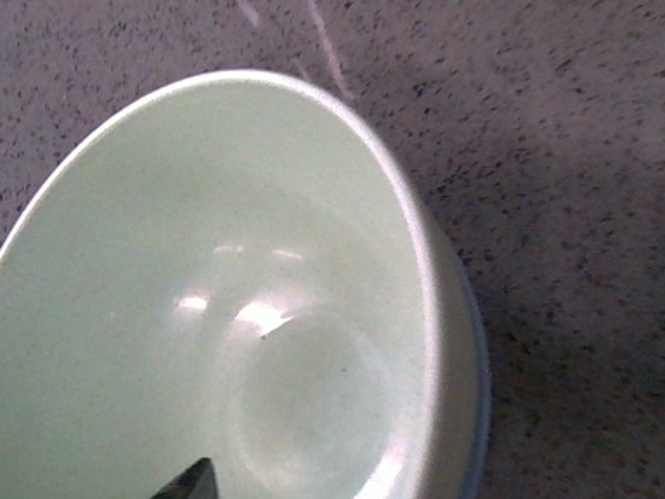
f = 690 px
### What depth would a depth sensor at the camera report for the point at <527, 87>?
approx. 8.5 inches

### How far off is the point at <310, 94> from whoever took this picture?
approx. 5.3 inches

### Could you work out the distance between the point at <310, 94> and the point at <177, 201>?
approx. 2.6 inches

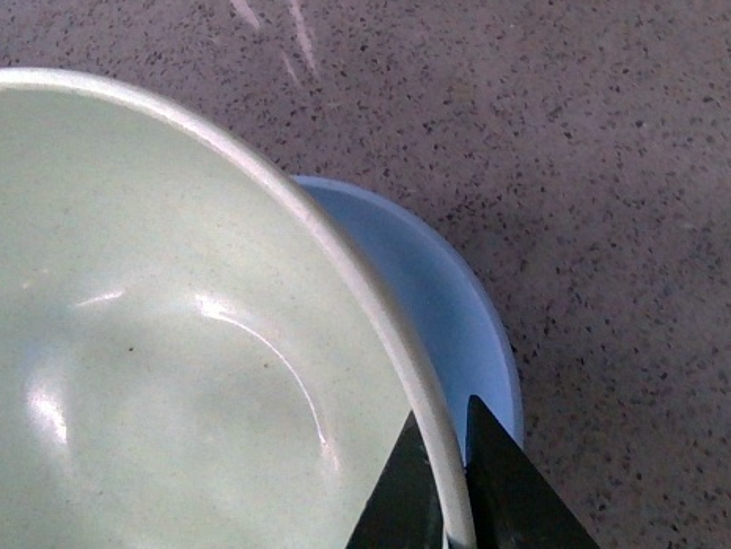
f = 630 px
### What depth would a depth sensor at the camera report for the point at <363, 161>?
approx. 9.4 inches

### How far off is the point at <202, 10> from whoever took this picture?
approx. 10.7 inches

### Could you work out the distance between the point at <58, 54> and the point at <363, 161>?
approx. 6.0 inches

